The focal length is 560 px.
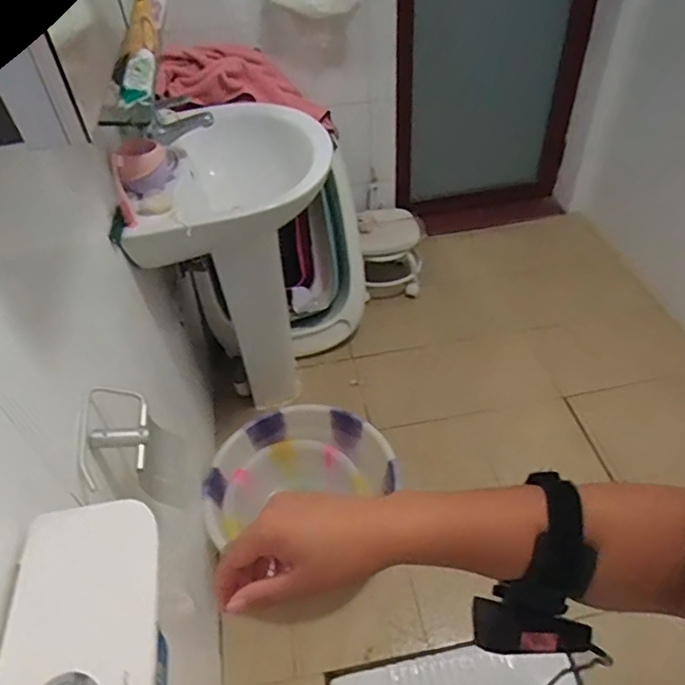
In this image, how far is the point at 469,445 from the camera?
1.43 meters

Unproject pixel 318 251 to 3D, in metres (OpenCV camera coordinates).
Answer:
(-0.069, -0.264, 1.613)

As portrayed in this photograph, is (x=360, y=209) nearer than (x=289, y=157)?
No

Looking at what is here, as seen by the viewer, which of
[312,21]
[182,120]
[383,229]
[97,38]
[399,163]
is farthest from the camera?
[399,163]

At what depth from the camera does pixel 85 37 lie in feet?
4.09

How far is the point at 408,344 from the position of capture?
1.73 m

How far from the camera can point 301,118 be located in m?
1.13

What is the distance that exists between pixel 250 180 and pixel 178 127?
0.18 metres

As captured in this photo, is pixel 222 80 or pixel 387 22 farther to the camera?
pixel 387 22

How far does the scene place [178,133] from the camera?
3.675 ft

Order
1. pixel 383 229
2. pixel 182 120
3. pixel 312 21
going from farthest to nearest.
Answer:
pixel 383 229
pixel 312 21
pixel 182 120

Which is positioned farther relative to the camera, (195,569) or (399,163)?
(399,163)

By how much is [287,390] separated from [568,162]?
1.33 m

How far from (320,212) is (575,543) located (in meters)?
1.33

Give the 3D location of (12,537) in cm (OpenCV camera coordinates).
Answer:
(-30.7, 18.2, 52.0)

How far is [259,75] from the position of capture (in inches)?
54.16

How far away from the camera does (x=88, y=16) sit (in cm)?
122.7

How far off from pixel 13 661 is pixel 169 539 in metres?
0.73

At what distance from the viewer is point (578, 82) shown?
1.72 m

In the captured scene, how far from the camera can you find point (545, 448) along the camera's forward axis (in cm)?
140.7

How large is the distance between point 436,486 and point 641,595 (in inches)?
44.97

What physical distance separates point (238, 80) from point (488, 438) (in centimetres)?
108.6

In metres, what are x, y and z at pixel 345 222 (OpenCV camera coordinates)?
(0.008, -0.342, 1.588)
